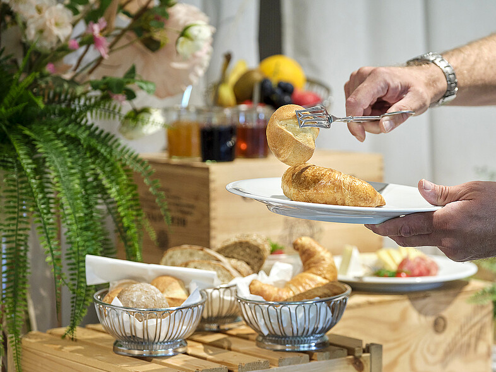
> What's the camera depth reading for the white plate at 334,211 (m)? Answer in JSON.
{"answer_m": 1.28}
> Is the silver wire basket at 293,321 or point 156,33 the nearer one? Answer in JSON.
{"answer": "silver wire basket at 293,321"}
> Depth-wise, how much farther is the wooden crate at 243,213 than the silver tongs at 328,119 (m)? Answer in JSON.
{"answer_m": 0.62}
> Say the depth of point 448,323. [m] Answer in JSON.
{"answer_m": 1.95}
> distance from camera to point 401,232 (m)? Answer in JSON.
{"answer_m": 1.36}
> I want to know how far point 493,42 is from the camera. [m] Answer in JSON.
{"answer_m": 1.80}
